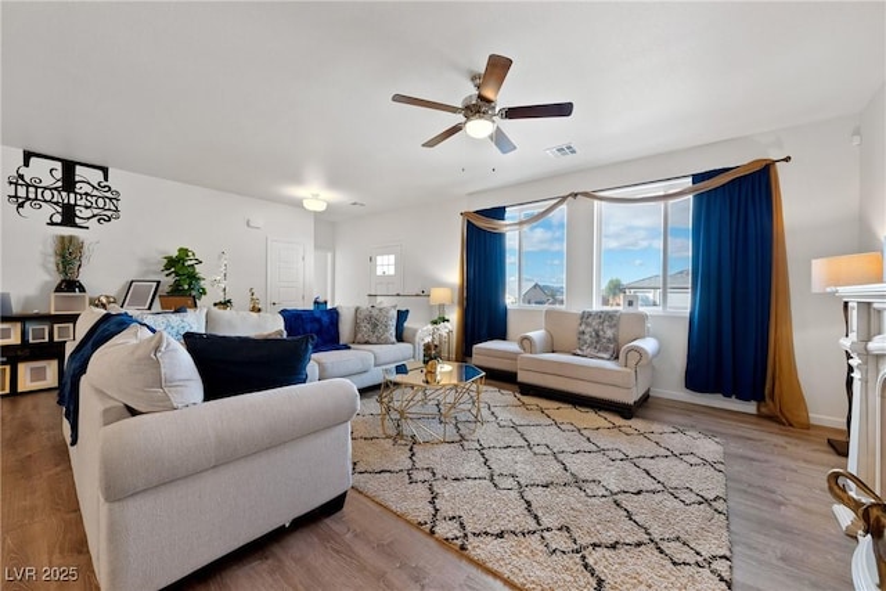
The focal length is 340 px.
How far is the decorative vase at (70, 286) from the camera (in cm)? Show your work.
Edge pixels: (53, 289), (85, 289)
True size ≈ 37.0 cm
Apparent size = 85 − 53 = 32 px
Distance from the camera = focal length × true size / apparent size = 340 × 37.0 / 32 = 393.1 cm
